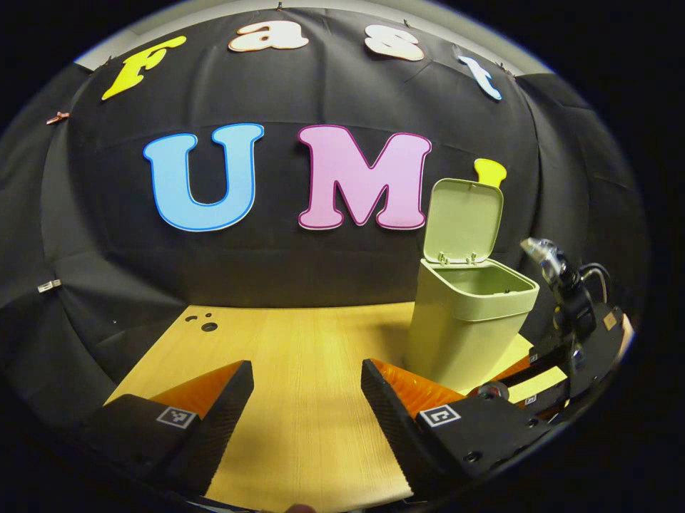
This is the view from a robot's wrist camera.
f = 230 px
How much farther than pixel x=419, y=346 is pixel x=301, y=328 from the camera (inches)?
7.9 in

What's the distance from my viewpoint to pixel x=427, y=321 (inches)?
14.9 in

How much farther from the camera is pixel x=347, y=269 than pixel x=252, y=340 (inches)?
4.5 in

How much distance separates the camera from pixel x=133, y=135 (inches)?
12.1 in

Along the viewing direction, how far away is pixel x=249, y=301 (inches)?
24.5 in

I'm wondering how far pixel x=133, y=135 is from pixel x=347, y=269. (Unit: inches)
29.3 in

